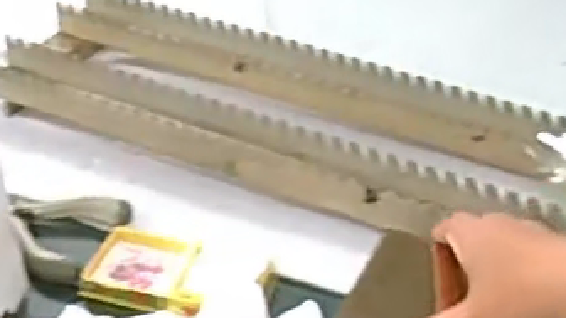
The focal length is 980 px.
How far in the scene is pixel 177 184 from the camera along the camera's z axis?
68.3 centimetres

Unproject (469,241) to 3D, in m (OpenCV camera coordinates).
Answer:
(0.096, 0.043, 0.513)

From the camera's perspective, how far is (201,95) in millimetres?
714

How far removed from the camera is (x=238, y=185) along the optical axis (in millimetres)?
675

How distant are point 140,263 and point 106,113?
0.144 metres

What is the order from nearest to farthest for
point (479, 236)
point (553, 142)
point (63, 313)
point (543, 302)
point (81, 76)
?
point (543, 302) → point (479, 236) → point (63, 313) → point (553, 142) → point (81, 76)

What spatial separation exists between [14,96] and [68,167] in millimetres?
72

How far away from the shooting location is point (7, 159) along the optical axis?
2.370 feet

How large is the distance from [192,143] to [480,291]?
0.855ft

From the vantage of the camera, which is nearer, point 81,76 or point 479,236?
point 479,236

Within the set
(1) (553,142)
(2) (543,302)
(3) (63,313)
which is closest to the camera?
(2) (543,302)

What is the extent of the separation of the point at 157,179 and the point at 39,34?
0.214 m

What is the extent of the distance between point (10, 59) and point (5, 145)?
7.1cm

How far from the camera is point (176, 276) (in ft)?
1.974

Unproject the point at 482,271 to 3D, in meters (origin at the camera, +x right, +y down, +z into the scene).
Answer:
(0.099, 0.056, 0.495)

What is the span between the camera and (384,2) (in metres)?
1.022

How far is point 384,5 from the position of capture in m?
1.023

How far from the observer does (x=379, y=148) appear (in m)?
0.670

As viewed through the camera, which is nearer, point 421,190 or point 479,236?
point 479,236

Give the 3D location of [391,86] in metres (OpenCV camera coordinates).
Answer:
(0.082, -0.055, 0.742)

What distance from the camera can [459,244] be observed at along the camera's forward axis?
52.1 cm

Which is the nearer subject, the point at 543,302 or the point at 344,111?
the point at 543,302

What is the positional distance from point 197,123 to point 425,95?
0.578ft
